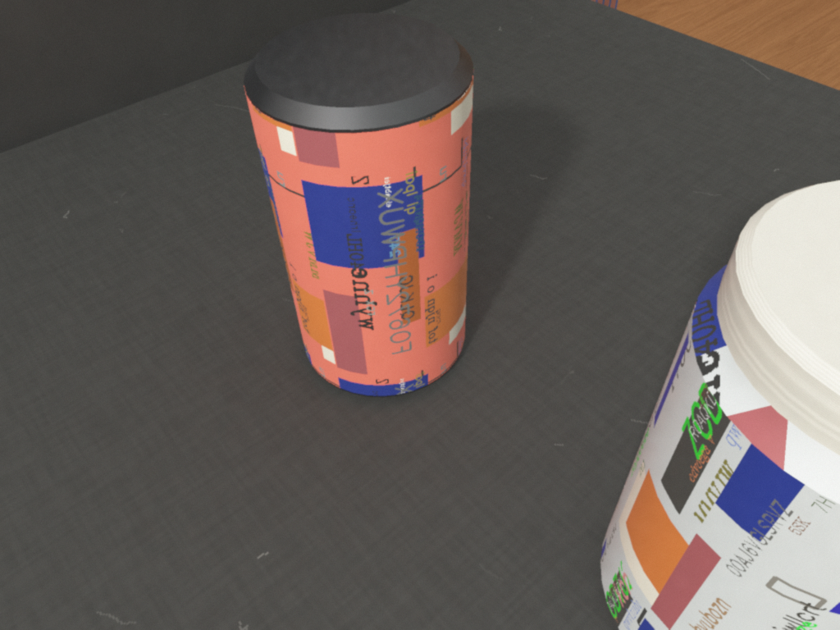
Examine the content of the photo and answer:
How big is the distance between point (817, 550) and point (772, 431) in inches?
0.91

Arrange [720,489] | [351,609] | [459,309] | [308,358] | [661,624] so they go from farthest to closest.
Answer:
1. [308,358]
2. [459,309]
3. [351,609]
4. [661,624]
5. [720,489]

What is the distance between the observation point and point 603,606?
0.662 ft

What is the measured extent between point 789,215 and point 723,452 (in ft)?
0.149

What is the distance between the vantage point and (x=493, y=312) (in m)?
0.287

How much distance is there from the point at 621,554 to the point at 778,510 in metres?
0.072

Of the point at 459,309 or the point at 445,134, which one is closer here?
the point at 445,134

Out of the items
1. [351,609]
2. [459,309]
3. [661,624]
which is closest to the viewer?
[661,624]

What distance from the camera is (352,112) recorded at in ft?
0.557

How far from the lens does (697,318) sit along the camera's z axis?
5.19 inches

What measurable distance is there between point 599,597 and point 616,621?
0.012 m

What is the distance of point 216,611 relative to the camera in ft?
0.668

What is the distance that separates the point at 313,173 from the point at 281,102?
2.0cm

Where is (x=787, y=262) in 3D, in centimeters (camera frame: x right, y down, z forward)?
(6.3, -0.9, 11.4)

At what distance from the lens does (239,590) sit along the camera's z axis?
20.8 cm

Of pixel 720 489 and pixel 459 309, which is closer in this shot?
pixel 720 489

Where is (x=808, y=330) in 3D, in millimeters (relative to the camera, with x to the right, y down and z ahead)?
(60, 2, 104)

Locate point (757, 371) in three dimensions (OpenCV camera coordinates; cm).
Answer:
(5.6, 0.9, 11.1)

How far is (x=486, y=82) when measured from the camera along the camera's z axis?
426 millimetres

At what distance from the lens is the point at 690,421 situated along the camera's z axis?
0.130 m

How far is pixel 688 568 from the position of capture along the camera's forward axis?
146 millimetres

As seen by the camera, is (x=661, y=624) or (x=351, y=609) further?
(x=351, y=609)

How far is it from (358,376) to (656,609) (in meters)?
0.124
